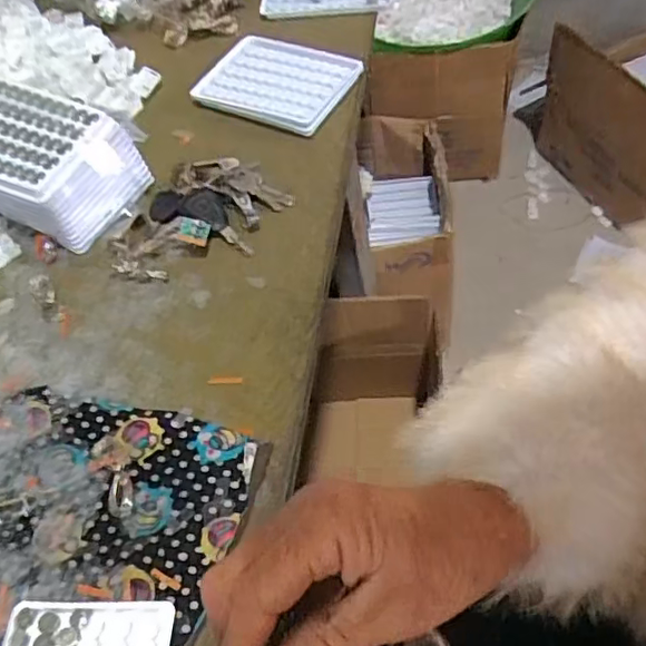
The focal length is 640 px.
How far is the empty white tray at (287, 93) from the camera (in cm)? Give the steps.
Edges: (190, 95), (364, 66)
Actual size ≈ 15.7 cm
Apparent size = √((364 - 190)² + (95 - 66)²) = 176 px
Distance from the camera = focal length × actual size / apparent size = 640 × 15.7 / 176 = 57.1 cm
